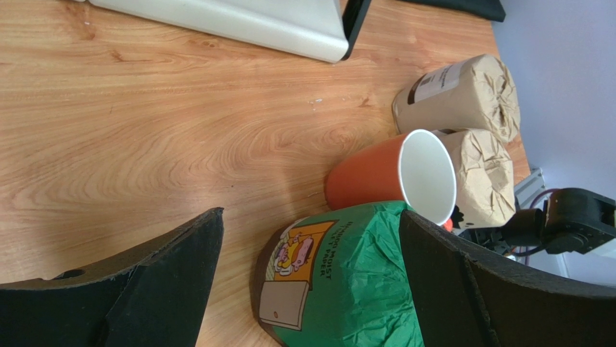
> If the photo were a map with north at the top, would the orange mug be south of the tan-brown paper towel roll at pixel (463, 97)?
Yes
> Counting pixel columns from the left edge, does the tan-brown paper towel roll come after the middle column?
Yes
